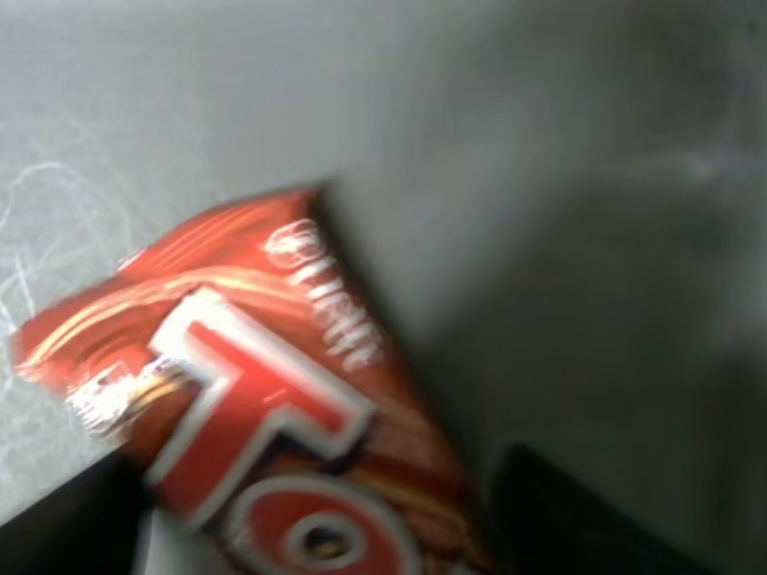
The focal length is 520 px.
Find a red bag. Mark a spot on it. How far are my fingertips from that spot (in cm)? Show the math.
Where the fingertips would meet: at (315, 471), depth ≈ 9.5 cm
Red bag: at (267, 400), depth ≈ 7.9 cm
Ahead = object depth - fingertip depth = 7.9 - 9.5 = -1.6 cm
Right of the fingertips ≈ -0.7 cm
Down from the fingertips ≈ -1.7 cm
Straight-line distance = √(ahead² + right² + down²) = √((-1.6)² + (-0.7)² + (-1.7)²) = 2.4 cm
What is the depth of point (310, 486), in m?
0.081
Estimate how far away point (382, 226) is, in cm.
9.4
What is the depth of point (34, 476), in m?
0.094
